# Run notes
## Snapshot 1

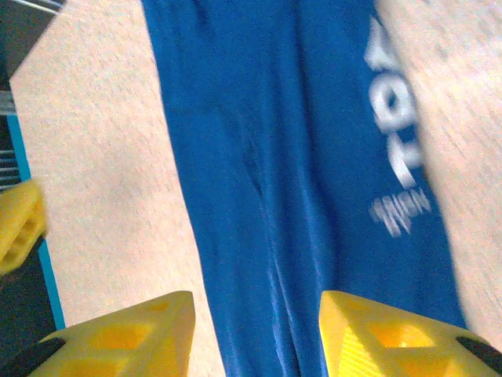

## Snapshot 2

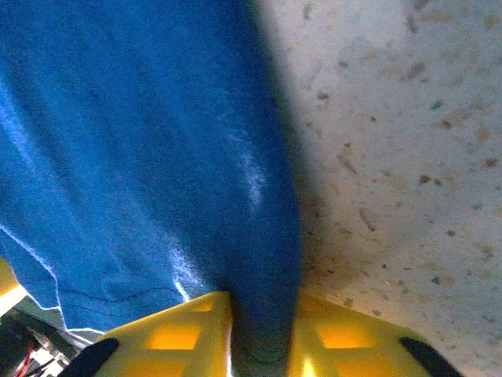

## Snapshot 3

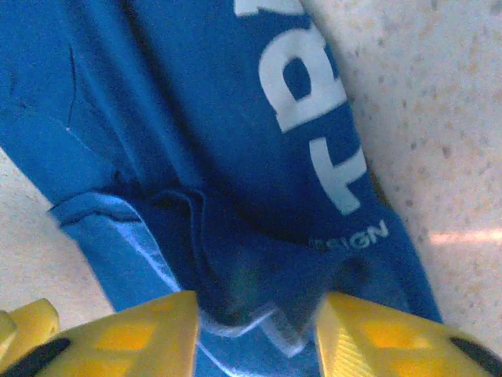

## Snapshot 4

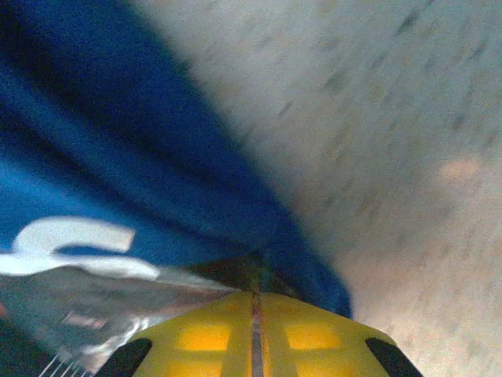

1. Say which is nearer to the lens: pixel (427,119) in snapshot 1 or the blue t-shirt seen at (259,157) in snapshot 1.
Pixel (427,119) in snapshot 1
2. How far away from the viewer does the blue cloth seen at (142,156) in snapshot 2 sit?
3.2 inches
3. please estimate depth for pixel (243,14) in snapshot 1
9.3 inches
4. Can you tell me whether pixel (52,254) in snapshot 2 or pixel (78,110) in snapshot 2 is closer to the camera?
Pixel (78,110) in snapshot 2
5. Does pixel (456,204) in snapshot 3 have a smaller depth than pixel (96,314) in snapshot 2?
Yes
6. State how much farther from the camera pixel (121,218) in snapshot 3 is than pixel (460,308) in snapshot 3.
1.5 inches
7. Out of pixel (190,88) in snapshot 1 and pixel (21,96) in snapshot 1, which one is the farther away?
Pixel (21,96) in snapshot 1
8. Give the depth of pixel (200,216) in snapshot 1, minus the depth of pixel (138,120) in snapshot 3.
6.7 inches
